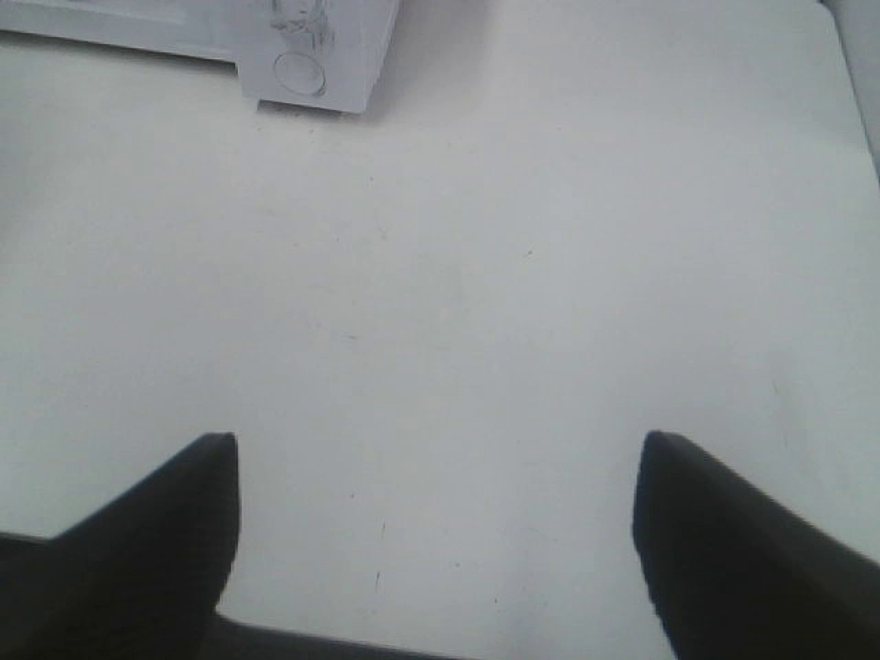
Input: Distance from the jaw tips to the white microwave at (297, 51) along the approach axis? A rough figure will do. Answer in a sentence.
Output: In the gripper's forward direction, the gap from the tips to the white microwave at (297, 51) measures 40 centimeters.
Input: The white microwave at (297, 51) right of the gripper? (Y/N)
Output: N
